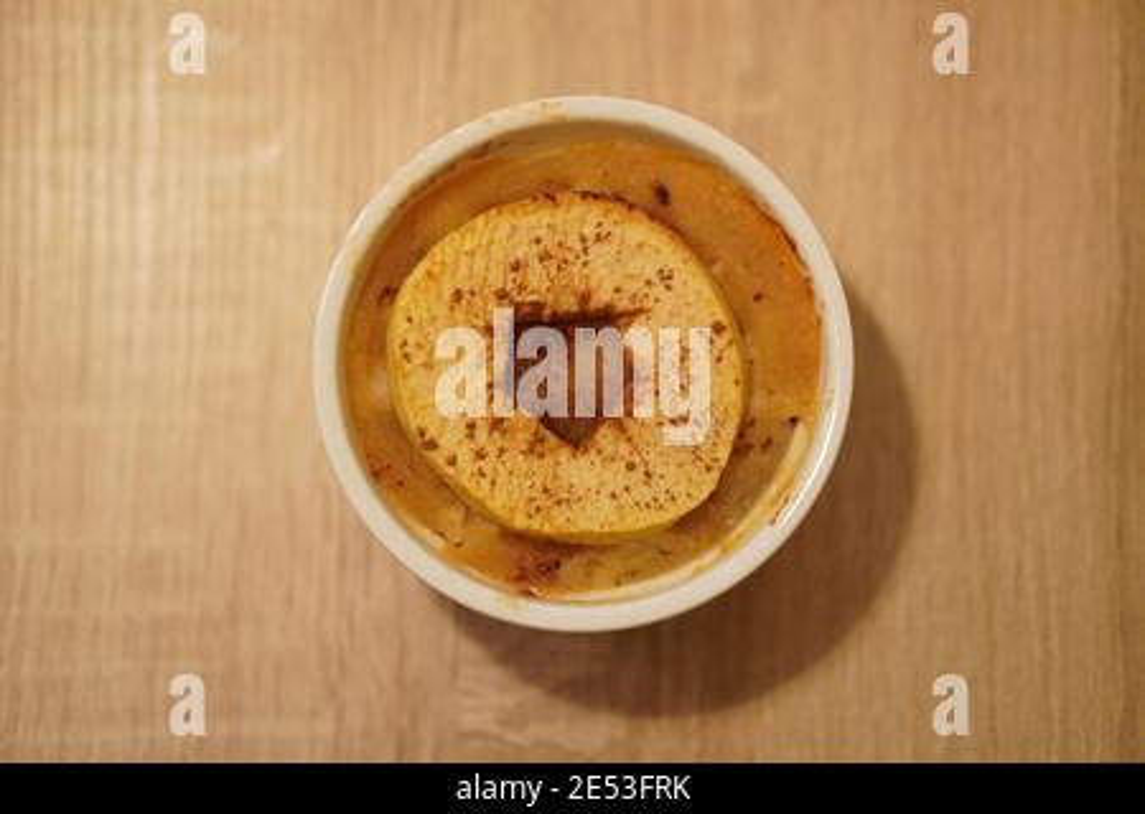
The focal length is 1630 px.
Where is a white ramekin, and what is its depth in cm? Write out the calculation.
Position in the image: (726, 560)
Endpoints: (360, 510), (812, 225)
Size in the image = sqrt((812 - 360)^2 + (510 - 225)^2) = 534 px
True size: about 9.4 cm
Depth = focal length * true size / size in the image = 1630 * 9.4 / 534 = 28.7 cm
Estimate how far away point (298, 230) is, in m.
0.325
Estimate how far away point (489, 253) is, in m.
0.291
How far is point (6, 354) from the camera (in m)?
0.325
